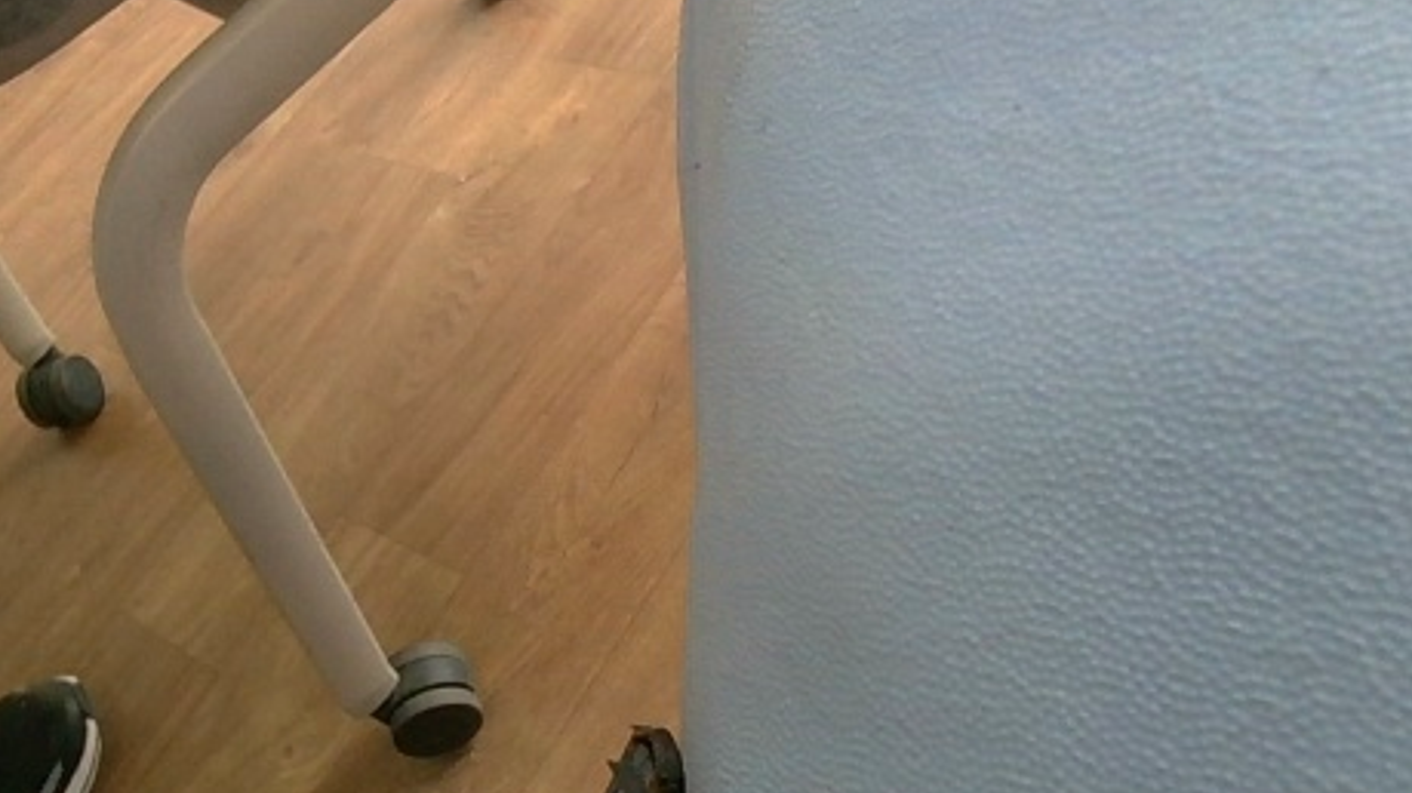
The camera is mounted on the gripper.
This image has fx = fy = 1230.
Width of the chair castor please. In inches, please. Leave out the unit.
2.3
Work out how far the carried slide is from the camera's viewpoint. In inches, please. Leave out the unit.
2.4
